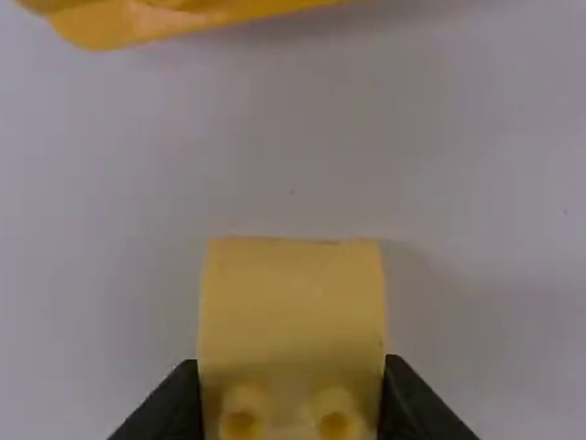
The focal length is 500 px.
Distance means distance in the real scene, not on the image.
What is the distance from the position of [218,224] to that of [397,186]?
34 mm

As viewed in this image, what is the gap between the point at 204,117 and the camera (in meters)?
0.087

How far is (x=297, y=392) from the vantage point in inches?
3.34

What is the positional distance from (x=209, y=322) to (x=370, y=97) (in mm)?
47

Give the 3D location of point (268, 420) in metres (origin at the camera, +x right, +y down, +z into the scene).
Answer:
(-0.004, 0.034, 0.086)

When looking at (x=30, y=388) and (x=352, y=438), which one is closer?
(x=352, y=438)

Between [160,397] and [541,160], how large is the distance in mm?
75

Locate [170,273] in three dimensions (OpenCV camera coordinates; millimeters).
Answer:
(-24, 10, 100)

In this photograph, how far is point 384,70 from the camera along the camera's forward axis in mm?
83

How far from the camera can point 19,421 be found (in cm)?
11.7

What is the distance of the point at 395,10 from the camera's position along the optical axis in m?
0.079

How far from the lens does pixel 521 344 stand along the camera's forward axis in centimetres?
10.6

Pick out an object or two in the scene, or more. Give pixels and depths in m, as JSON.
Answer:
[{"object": "curved yellow plastic block", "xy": [291, 305], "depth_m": 0.084}]

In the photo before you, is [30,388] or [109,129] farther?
[30,388]

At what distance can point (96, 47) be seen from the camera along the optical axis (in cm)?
6.6

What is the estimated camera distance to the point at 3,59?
0.083 meters

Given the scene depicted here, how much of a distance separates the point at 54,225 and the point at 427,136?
0.236 feet
